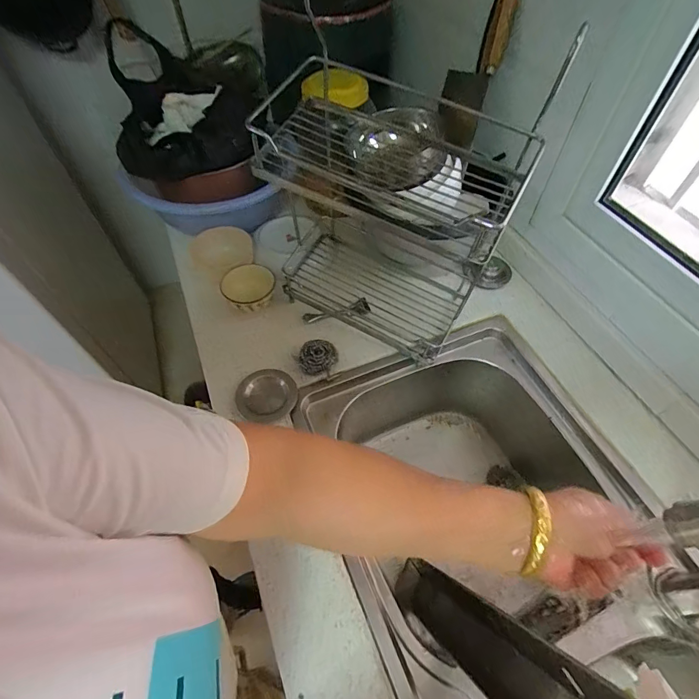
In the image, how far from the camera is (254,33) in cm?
87.3

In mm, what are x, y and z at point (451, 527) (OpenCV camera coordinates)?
(75, 132, 295)

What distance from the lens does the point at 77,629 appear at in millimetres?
177

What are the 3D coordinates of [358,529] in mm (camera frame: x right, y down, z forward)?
(6, 130, 290)

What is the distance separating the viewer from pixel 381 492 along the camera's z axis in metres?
0.286

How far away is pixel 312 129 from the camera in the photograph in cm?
49.8

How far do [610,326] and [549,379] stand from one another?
0.126 meters

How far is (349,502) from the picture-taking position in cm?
28.3

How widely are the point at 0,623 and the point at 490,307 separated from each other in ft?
2.323

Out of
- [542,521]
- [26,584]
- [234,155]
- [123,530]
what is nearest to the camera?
[26,584]

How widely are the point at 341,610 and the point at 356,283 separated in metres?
0.482

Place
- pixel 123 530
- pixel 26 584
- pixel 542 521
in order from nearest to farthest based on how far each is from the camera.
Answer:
pixel 26 584, pixel 123 530, pixel 542 521

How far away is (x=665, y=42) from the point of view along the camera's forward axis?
434mm

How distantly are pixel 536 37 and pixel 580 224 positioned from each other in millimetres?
270

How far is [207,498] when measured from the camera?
237 millimetres

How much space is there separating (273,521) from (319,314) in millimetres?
437

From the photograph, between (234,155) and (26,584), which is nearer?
(26,584)

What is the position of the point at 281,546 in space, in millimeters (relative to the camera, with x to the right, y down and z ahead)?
(-81, 234, 474)

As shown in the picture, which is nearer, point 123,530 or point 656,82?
point 123,530

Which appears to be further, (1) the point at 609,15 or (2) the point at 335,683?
(1) the point at 609,15

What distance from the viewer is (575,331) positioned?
0.677m

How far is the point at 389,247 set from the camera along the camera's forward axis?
70.6 cm

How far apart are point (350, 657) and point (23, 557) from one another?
37.0cm
